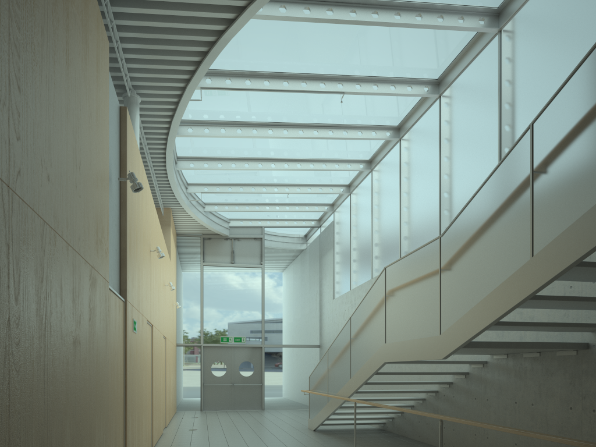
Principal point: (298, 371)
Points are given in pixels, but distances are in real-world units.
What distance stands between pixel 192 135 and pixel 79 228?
22.8 feet

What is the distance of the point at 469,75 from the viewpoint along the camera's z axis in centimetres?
742

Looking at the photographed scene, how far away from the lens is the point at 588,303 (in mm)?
4058

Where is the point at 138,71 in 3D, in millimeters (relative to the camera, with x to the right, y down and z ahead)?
(-2142, -4026, 6630)

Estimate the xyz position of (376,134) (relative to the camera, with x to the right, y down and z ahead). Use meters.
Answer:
(1.58, -4.76, 9.91)

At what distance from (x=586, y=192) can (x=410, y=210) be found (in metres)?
6.74

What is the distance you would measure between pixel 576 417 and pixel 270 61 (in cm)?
650

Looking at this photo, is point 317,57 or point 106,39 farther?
point 317,57

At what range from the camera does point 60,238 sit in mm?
2780

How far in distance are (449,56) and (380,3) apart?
1.83m

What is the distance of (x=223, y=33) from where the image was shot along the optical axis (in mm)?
5882

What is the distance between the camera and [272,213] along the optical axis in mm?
15637

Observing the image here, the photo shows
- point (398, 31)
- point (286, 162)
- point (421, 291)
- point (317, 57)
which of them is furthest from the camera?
point (286, 162)

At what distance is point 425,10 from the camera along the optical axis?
646cm

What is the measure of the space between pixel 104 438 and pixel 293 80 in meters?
6.60

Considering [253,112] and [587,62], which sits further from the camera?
[253,112]

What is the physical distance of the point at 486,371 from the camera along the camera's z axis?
6.93 metres

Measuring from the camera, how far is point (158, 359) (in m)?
9.16

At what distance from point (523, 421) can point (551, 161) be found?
3.57 metres

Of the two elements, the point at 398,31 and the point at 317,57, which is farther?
the point at 317,57

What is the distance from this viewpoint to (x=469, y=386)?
24.1 feet

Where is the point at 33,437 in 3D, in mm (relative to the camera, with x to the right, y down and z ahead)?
(-1250, 311, 2336)

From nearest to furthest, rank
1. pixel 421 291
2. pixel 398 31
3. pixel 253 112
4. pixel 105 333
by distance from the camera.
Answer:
1. pixel 105 333
2. pixel 421 291
3. pixel 398 31
4. pixel 253 112
